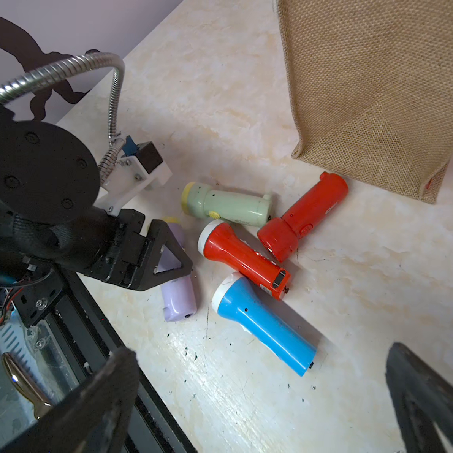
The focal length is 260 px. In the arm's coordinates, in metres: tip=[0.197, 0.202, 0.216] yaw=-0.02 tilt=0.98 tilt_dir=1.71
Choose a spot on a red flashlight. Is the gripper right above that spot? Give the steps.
Red flashlight: pixel (279, 235)
Spot straight below the gripper: (304, 364)
Offset right in the picture ≈ -0.018 m
Offset up in the picture ≈ 0.122 m
Picture right, in the arm's axes = (cos(yaw), sin(yaw)) = (cos(-0.02), sin(-0.02)) = (1.000, -0.020)
Picture up, in the arm's axes = (-sin(yaw), cos(yaw)) = (0.020, 1.000)
Move = offset right × picture right + offset up × picture up = -0.018 × (1.000, -0.020) + 0.122 × (0.020, 1.000) = (-0.016, 0.122) m
Target = tip + move = (0.197, 0.202) + (-0.016, 0.122) = (0.181, 0.324) m
Length of the move = √((-0.016)² + 0.122²) = 0.123 m
Lined up (within 0.02 m)? 0.123 ≥ 0.02, so no
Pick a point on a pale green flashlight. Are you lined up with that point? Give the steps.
Pale green flashlight: pixel (246, 209)
Spot straight below the gripper: (304, 364)
Offset right in the picture ≈ -0.060 m
Offset up in the picture ≈ 0.161 m
Picture right, in the arm's axes = (cos(yaw), sin(yaw)) = (cos(-0.02), sin(-0.02)) = (1.000, -0.020)
Picture up, in the arm's axes = (-sin(yaw), cos(yaw)) = (0.020, 1.000)
Move = offset right × picture right + offset up × picture up = -0.060 × (1.000, -0.020) + 0.161 × (0.020, 1.000) = (-0.057, 0.162) m
Target = tip + move = (0.197, 0.202) + (-0.057, 0.162) = (0.140, 0.364) m
Length of the move = √((-0.057)² + 0.162²) = 0.172 m
Lined up (within 0.02 m)? 0.172 ≥ 0.02, so no
